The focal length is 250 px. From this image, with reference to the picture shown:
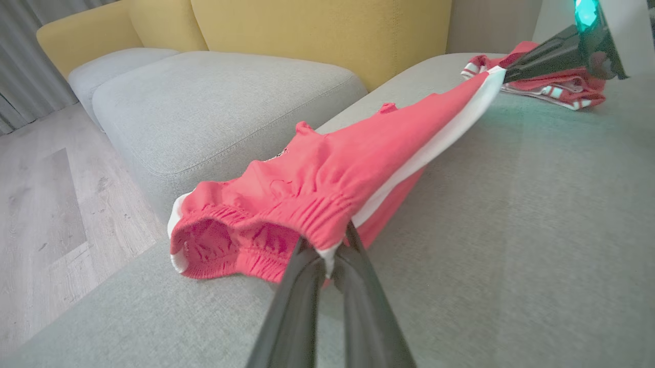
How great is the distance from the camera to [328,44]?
72.1 centimetres

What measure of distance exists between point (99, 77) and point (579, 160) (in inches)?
71.18

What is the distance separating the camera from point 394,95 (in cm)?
41.0

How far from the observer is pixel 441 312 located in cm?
15.1

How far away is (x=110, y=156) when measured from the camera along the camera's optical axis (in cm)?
129.2

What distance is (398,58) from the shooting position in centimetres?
63.8

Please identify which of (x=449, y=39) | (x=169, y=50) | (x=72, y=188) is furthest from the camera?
(x=169, y=50)

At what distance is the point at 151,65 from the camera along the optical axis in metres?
1.048

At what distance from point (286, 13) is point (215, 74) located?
0.973 feet

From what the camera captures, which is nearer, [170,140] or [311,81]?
[170,140]

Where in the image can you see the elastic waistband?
(266,225)

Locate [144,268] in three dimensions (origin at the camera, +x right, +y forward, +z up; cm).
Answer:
(-17.7, 23.8, -7.1)

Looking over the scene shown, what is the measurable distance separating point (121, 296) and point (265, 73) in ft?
1.990

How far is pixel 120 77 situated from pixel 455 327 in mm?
1368

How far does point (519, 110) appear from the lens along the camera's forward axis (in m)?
0.302

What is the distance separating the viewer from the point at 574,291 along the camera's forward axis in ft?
0.480

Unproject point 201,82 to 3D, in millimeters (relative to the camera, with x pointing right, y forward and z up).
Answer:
(-347, 681, 312)

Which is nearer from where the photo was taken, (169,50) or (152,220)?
(152,220)
